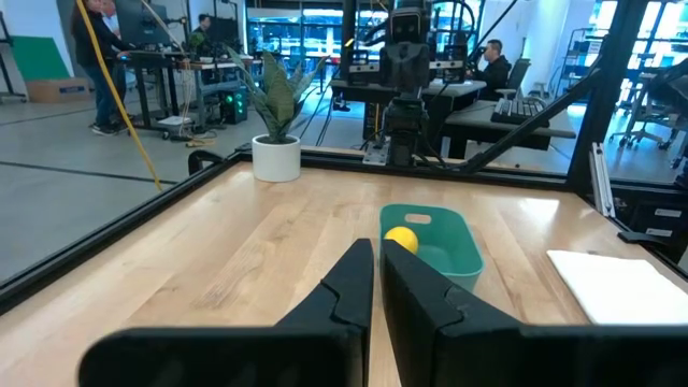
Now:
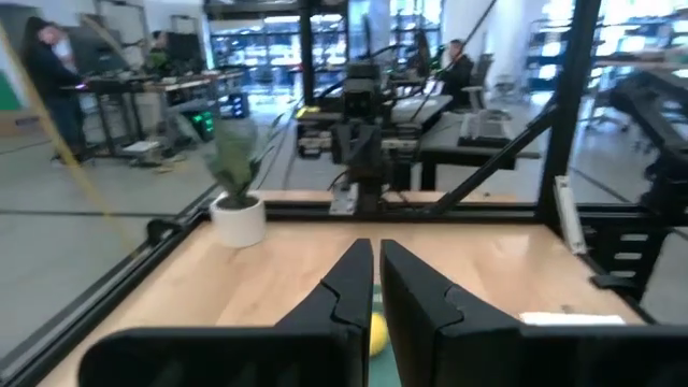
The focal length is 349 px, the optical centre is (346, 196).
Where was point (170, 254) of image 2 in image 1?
[209, 182]
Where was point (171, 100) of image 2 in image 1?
[206, 79]
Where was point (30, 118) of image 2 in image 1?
[75, 87]
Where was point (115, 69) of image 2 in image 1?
[157, 43]
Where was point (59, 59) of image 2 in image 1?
[107, 29]
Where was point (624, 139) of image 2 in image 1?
[662, 156]
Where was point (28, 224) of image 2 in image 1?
[66, 181]
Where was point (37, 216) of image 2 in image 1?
[74, 175]
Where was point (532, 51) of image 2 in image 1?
[571, 60]
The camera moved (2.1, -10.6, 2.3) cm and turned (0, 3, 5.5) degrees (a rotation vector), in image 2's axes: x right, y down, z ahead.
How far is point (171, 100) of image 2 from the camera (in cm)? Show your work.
Same point in image 1: (206, 79)
Lens distortion: small
Without the rotation = (206, 79) rotated by (0, -3, -5.5) degrees = (173, 91)
Parallax in y = 91 − 100 = -9 px, too small to triangulate
Depth by eye ≈ 423.2 cm
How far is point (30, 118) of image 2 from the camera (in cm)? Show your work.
Same point in image 1: (75, 87)
Lens distortion: small
Without the rotation = (75, 87) rotated by (0, -3, -5.5) degrees = (35, 111)
Parallax in y = 111 − 118 = -7 px, too small to triangulate
Depth by eye ≈ 500.8 cm
